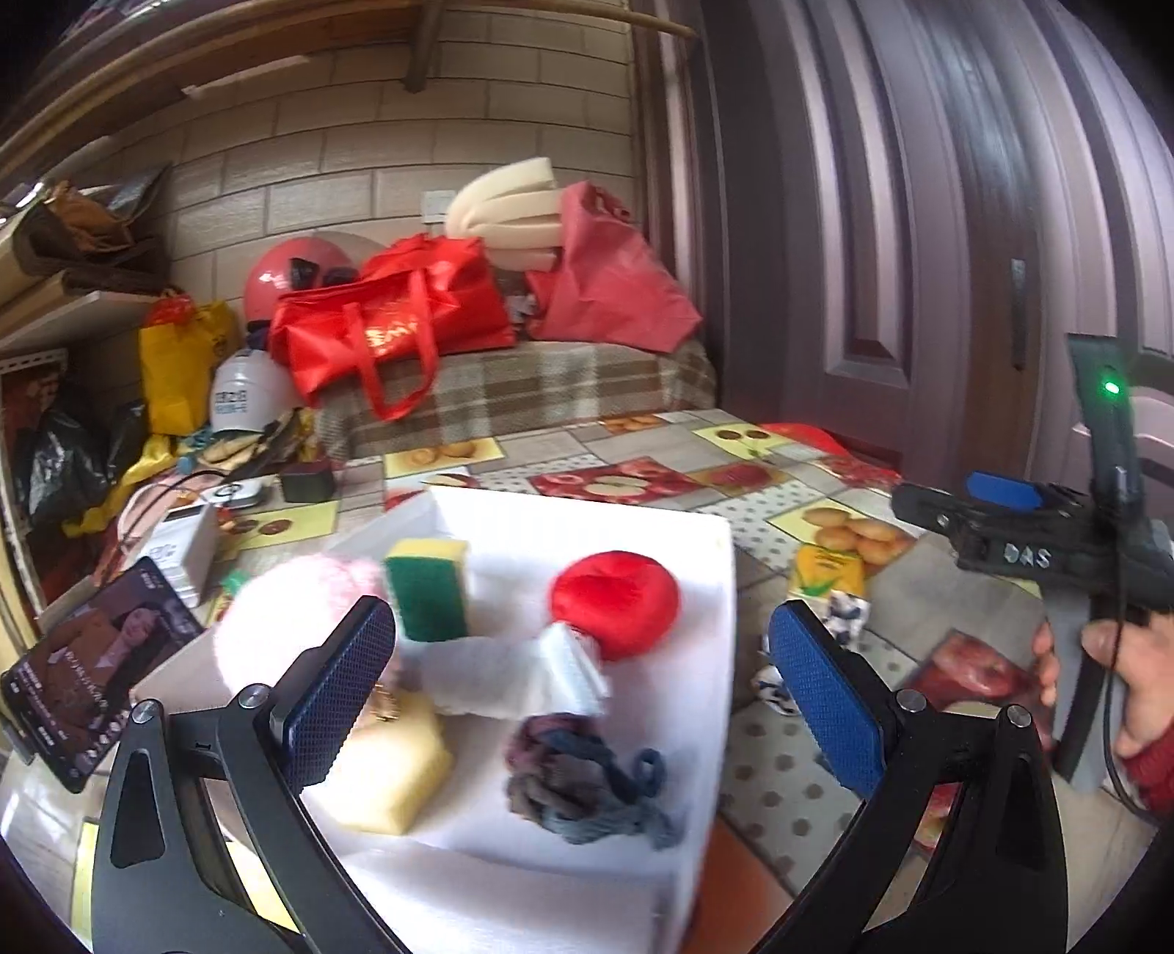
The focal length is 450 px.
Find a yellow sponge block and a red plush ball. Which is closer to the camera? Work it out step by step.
Yellow sponge block: at (397, 771), depth ≈ 13.5 cm
Red plush ball: at (617, 602), depth ≈ 21.5 cm
Depths: 13.5 < 21.5
Answer: yellow sponge block
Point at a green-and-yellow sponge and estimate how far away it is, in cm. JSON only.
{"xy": [426, 591], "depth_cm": 23.1}
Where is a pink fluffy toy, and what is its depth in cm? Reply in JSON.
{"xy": [294, 624], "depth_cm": 11.8}
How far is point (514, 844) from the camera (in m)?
0.13
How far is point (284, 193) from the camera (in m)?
0.73
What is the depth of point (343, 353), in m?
0.61
